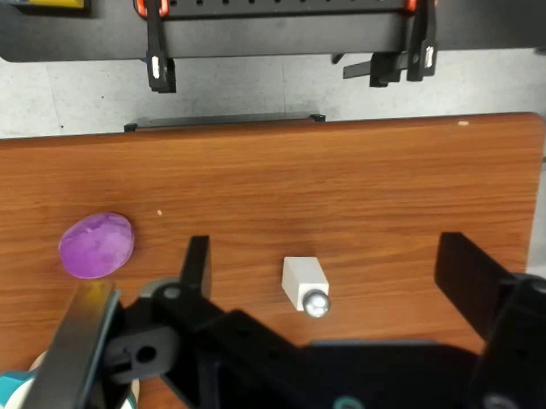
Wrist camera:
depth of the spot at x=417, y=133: 17.3 inches
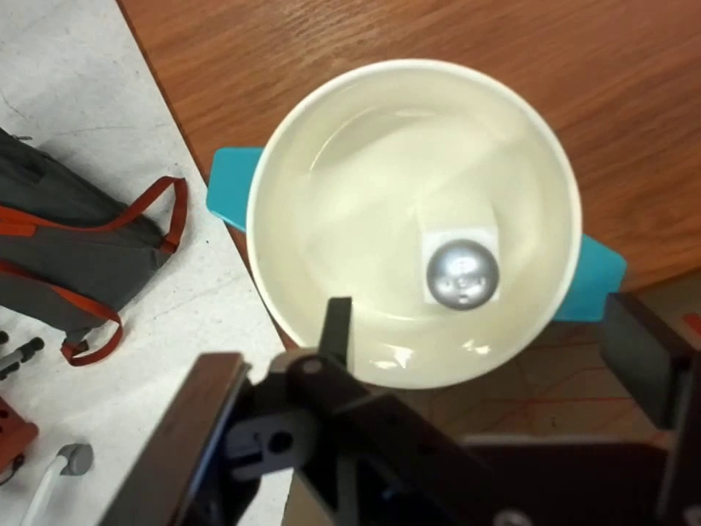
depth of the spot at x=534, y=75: 9.3 inches
